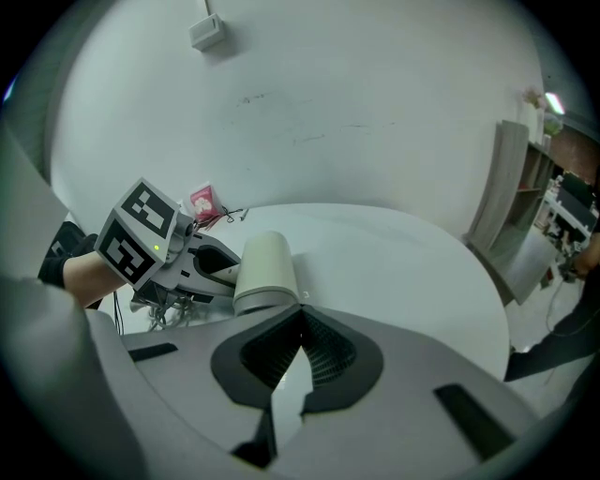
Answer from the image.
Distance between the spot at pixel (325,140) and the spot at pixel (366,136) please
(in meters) 0.12 m
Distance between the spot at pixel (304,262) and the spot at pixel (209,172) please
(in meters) 0.43 m
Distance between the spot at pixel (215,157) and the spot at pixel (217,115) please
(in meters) 0.13 m
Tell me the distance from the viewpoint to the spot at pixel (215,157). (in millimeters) 366 mm
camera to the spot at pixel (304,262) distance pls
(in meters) 0.23 m
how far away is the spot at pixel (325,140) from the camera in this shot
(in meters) 0.35 m
